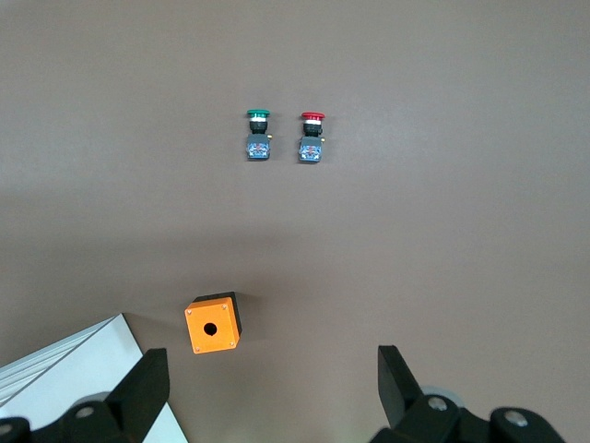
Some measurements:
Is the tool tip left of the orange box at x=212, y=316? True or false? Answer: False.
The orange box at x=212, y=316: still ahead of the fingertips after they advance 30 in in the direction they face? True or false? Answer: False.
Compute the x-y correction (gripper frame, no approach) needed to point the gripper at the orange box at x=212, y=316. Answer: Left: 4.9 in, down: 5.5 in.
